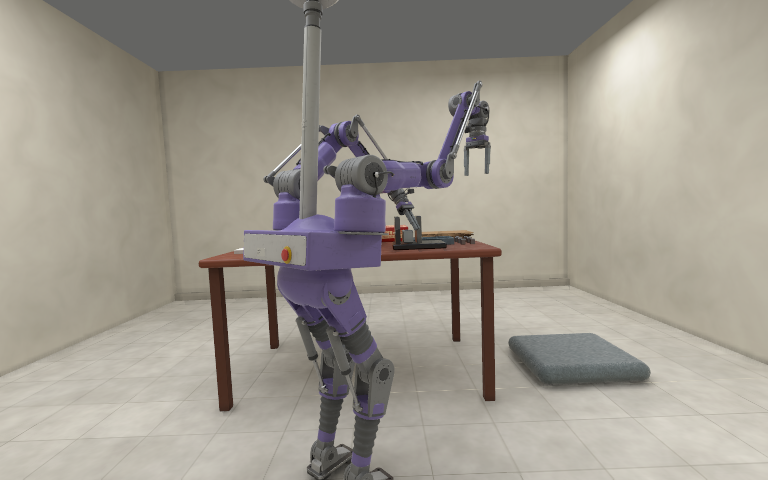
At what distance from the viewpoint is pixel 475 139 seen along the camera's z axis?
143.7cm

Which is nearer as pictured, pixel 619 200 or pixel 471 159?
pixel 619 200

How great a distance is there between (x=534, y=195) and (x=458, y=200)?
2.822 feet

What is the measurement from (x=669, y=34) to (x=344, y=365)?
3208 mm

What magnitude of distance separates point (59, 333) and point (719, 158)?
463.2cm

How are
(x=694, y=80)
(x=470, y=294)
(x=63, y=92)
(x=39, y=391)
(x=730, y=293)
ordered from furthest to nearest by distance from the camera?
(x=470, y=294)
(x=63, y=92)
(x=694, y=80)
(x=730, y=293)
(x=39, y=391)

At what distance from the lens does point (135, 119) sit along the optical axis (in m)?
3.62

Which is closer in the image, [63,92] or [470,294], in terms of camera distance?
[63,92]

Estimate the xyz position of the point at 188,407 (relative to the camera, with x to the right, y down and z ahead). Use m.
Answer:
(-0.968, 0.829, 1.816)

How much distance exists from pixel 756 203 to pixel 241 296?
435.4cm

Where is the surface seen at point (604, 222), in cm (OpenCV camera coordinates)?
(208.8, -16.6, 347.2)

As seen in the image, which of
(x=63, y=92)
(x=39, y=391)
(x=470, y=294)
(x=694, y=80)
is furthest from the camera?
(x=470, y=294)

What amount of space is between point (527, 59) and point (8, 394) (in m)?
5.04

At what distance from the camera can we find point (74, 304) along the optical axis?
9.293ft

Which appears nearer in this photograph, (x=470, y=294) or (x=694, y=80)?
(x=694, y=80)

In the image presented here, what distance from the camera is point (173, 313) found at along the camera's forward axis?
11.902ft

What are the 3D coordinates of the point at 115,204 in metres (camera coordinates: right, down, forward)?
(-2.422, -0.320, 3.308)

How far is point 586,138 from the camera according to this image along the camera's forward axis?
12.205 ft

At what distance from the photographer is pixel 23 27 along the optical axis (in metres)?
2.51

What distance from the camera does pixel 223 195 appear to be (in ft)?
13.57

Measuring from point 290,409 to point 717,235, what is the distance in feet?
8.96

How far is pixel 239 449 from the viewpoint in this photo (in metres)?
1.47

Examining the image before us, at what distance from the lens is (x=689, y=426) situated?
59.36 inches
